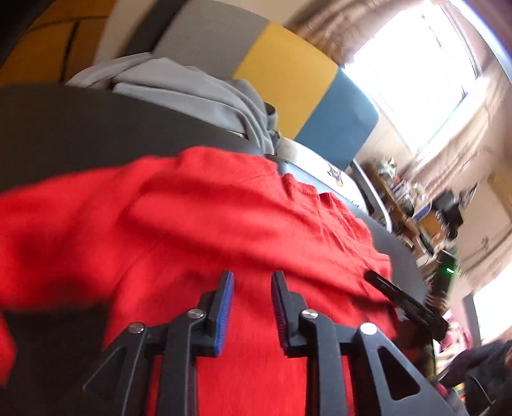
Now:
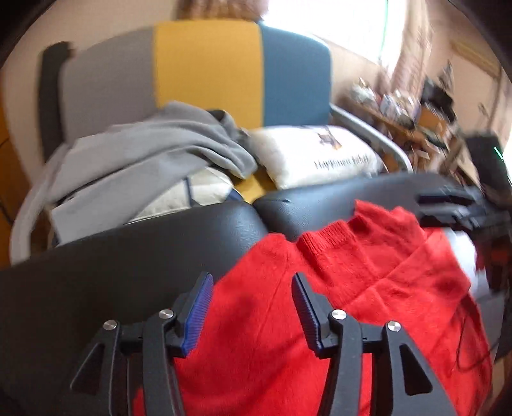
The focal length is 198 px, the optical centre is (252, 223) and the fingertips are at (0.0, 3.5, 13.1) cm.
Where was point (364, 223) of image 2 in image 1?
[329, 200]
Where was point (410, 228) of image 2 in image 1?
[363, 233]
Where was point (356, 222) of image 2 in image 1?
[325, 195]
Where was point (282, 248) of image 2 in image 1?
[272, 167]
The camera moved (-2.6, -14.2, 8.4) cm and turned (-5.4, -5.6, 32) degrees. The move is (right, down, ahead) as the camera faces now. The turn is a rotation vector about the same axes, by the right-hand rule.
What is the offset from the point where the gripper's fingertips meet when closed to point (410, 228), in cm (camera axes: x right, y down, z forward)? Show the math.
Match in image 1: (363, 233)
Lens distortion: too large to triangulate
Estimated depth ~ 21.8 cm
Right of the camera ~ 23.0 cm
Down from the camera ~ 0.7 cm
Offset = (right, down, depth) - fingertips = (23.0, 0.7, 21.8) - (0.0, 3.5, 13.1) = (23.0, -2.8, 8.7) cm
Would the fingertips close on that exact spot? no
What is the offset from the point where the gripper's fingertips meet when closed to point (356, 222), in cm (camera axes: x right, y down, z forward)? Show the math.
Match in image 1: (325, 195)
Lens distortion: large, but it has little effect on this depth
With the camera's turn undone = (325, 195) rotated by (5.4, 5.6, -32) degrees = (316, 133)
Disparity in y = 133 - 222 = -89 px
Pixels from centre = 133 - 223 = -90 px
Depth = (focal length * move down - pixels from centre * move ahead) / disparity = (198 * (-14.2) - (-90) * 8.4) / (-89) = (-2811.6 - (-756)) / (-89) = -2055.6 / (-89) = 23.1 cm
Right of the camera ~ 13.7 cm
Down from the camera ~ -0.1 cm
Offset = (right, down, depth) - fingertips = (13.7, -0.1, 23.1) - (0.0, 3.5, 13.1) = (13.7, -3.6, 10.0) cm
Would the fingertips close on that exact spot? no
